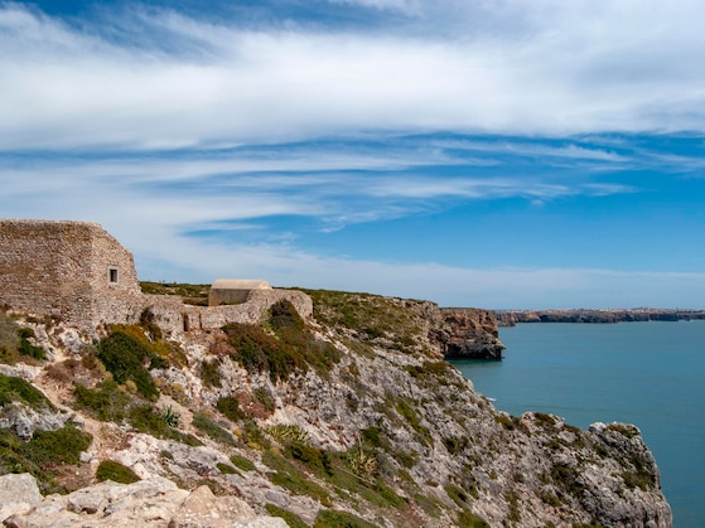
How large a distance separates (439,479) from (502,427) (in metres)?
14.0

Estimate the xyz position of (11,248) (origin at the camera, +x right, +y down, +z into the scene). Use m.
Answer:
(-14.31, -0.63, 24.64)

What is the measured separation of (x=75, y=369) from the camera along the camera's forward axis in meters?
22.0

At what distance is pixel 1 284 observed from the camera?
24.3 m

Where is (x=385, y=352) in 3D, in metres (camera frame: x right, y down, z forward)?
(3.30, 8.94, 60.09)

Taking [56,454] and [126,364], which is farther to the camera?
[126,364]

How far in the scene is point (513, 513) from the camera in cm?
4374

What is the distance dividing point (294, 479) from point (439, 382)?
1279 inches

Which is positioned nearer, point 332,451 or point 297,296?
point 332,451

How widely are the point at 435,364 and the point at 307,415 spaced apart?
27.0 m

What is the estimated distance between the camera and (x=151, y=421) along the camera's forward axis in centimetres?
2153

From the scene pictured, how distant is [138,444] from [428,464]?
26160 millimetres

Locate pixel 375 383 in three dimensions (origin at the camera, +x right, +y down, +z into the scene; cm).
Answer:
(177, 939, 4652)

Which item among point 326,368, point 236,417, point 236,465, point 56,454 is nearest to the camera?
point 56,454

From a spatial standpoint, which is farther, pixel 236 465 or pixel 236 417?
pixel 236 417

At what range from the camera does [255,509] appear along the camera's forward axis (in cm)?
1913

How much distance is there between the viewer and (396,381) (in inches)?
1986

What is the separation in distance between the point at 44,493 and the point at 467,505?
32056 millimetres

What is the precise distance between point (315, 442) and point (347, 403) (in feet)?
21.4

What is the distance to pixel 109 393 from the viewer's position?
2158 centimetres

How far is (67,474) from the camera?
1586 cm

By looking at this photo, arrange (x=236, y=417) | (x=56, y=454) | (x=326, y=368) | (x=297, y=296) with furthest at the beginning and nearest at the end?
(x=297, y=296) → (x=326, y=368) → (x=236, y=417) → (x=56, y=454)

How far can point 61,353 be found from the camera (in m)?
22.8
